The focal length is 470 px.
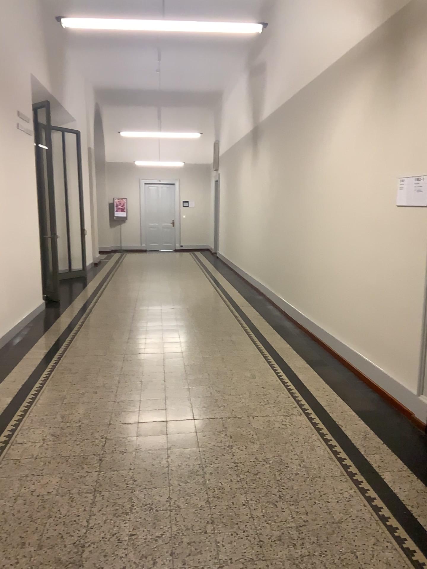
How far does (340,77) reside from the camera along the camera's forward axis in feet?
15.5

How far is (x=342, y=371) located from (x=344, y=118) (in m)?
2.45

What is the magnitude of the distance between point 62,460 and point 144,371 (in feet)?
5.06

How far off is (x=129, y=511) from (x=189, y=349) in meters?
2.66

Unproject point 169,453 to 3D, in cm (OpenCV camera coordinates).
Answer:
(-27, 108, 293)

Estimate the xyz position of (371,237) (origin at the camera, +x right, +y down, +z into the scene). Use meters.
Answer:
(1.36, -0.35, 4.06)

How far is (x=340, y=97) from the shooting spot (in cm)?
474

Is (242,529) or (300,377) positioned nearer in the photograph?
(242,529)

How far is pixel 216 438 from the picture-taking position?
10.3 feet

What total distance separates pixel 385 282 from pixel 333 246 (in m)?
1.17

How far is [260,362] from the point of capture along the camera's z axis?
461cm

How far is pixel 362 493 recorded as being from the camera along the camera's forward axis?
8.26 ft

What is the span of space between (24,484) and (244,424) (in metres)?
1.46

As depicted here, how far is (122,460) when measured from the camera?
2.84 m

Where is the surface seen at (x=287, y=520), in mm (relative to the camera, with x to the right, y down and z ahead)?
(362, 1181, 2309)

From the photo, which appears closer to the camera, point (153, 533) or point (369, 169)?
point (153, 533)

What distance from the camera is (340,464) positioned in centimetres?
280

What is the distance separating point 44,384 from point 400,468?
2.82 meters

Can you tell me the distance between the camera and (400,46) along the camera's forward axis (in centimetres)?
357

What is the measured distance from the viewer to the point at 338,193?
4.82 m
